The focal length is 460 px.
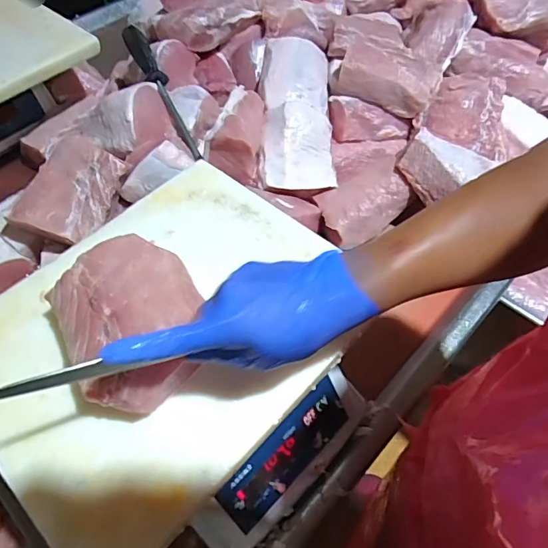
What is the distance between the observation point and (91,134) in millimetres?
777

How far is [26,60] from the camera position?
0.727m

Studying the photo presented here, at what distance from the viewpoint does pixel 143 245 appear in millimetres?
448

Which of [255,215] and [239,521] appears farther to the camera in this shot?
[255,215]

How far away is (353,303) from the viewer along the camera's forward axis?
34.0 cm

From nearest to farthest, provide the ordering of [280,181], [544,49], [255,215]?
[255,215]
[280,181]
[544,49]

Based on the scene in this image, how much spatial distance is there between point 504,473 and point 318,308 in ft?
0.548

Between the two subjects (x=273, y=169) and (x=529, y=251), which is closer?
(x=529, y=251)

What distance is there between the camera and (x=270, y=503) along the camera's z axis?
479 millimetres

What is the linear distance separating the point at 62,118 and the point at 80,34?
150 mm

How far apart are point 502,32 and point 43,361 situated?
0.949 m

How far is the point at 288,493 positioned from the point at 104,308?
0.907 ft

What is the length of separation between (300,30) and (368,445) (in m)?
0.710

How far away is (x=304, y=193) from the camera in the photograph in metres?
0.715

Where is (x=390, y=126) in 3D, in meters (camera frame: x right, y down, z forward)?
(0.201, -0.255, 0.791)

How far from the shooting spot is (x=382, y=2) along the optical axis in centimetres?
92.9

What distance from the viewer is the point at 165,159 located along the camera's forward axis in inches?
26.48

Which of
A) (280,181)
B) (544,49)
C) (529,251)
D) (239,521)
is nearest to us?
(529,251)

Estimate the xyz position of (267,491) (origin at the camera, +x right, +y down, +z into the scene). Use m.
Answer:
(-0.007, 0.227, 0.477)

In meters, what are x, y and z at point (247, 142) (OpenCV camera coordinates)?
(-0.040, -0.193, 0.674)

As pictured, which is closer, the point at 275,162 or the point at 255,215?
the point at 255,215

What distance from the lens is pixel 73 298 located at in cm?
42.0

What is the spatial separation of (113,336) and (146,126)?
44.4 cm
